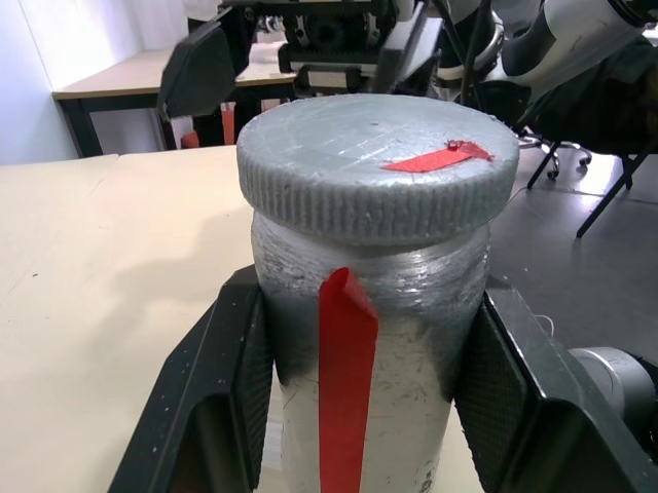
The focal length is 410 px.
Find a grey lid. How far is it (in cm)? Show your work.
Pixel: (314, 154)
Edges: (239, 169), (515, 169)
Apparent size = 515 − 239 = 276 px
Physical size ≈ 4.4 cm
Depth = focal length × physical size ÷ apparent size = 410 × 4.4 ÷ 276 = 6.5 cm
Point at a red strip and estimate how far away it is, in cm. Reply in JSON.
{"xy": [348, 317], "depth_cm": 6.2}
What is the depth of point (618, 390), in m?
0.316
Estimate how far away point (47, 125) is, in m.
0.985
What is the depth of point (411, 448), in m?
0.081
